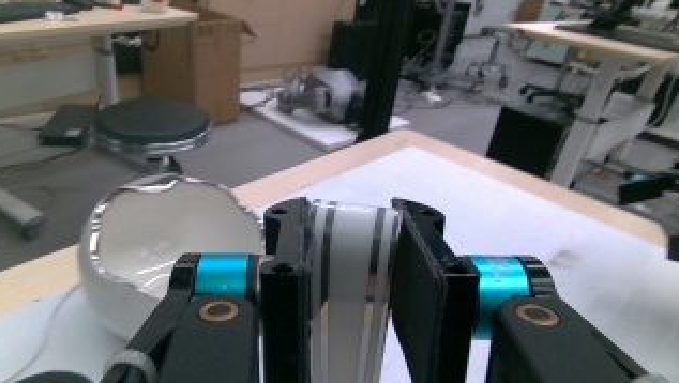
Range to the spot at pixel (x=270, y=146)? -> about 233.9 cm
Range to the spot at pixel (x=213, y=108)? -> about 241.5 cm
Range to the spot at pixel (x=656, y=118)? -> about 328.5 cm
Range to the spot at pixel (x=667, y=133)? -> about 328.2 cm
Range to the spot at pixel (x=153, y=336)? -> about 6.6 cm
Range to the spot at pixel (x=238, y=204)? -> about 37.3 cm
